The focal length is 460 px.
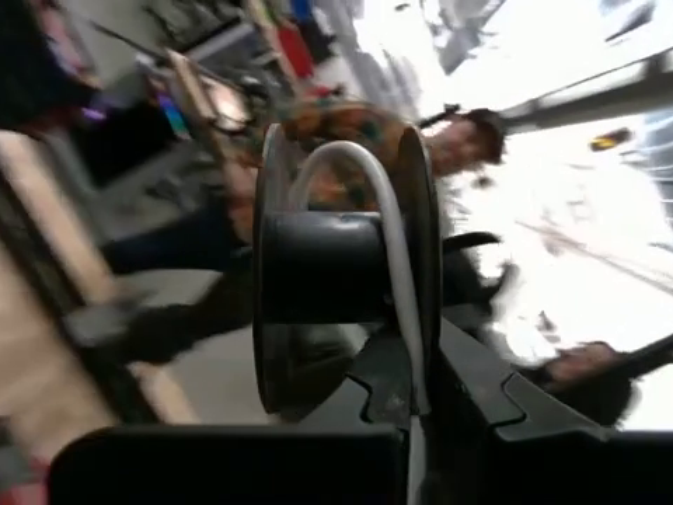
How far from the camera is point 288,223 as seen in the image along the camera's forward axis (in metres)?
0.115

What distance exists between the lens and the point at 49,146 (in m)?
2.384

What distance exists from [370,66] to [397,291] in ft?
18.057

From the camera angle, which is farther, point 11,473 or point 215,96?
point 215,96

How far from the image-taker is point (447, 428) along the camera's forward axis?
7.6 centimetres

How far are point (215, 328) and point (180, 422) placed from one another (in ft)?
0.915

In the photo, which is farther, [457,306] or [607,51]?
[607,51]

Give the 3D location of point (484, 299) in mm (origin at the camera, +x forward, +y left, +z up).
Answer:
(277, -92, -29)

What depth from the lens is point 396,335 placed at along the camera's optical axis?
0.090 meters

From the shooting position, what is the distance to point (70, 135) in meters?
2.510

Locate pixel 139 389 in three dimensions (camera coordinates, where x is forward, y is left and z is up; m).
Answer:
(0.789, 0.333, -0.233)

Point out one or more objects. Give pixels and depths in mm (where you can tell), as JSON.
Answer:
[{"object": "spool", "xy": [335, 267], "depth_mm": 112}, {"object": "white cord", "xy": [386, 211]}]

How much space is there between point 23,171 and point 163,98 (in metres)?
1.795

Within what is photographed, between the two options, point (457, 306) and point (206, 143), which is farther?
point (206, 143)

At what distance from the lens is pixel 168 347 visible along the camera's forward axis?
733 millimetres

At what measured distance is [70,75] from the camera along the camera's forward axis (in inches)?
77.60

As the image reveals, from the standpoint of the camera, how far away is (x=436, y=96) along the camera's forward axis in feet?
16.692

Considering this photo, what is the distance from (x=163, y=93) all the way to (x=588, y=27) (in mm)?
2372
